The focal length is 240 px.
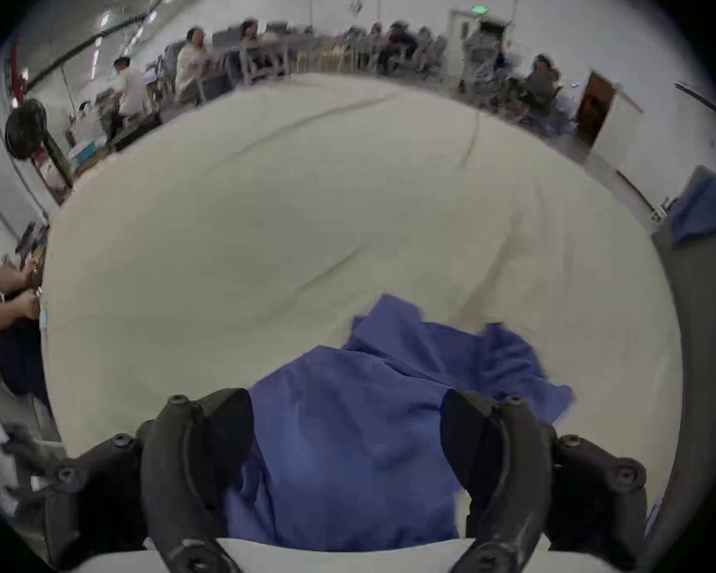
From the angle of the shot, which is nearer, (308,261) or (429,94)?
(308,261)

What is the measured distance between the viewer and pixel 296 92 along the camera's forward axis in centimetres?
58.0

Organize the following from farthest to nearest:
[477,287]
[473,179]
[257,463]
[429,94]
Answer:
[429,94] > [473,179] > [477,287] > [257,463]

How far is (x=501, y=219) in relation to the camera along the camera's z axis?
0.295m

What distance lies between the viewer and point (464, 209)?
297 mm

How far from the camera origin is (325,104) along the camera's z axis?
501 mm

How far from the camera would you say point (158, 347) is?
0.575ft

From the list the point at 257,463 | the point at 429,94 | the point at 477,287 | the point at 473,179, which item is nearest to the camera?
the point at 257,463

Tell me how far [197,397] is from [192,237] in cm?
19.8

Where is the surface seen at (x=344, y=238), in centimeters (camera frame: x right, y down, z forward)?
(-1.5, -5.3, 25.5)

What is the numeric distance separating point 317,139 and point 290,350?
38.2cm

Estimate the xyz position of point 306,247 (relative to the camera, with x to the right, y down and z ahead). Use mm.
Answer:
(-55, -42, 246)

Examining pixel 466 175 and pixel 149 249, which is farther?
pixel 466 175

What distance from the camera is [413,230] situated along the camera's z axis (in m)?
0.267

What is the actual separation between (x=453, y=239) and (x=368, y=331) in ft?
0.519

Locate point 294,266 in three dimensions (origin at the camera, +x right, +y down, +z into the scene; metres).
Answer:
(-0.064, -0.020, 0.232)

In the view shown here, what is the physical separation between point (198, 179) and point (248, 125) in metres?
0.231

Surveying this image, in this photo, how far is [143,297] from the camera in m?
0.201

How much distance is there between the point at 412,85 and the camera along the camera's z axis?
269.3 cm

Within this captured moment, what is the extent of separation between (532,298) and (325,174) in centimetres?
32.1

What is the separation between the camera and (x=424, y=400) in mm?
115

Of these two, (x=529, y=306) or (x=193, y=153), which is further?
(x=193, y=153)

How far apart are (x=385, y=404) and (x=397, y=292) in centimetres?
12.6
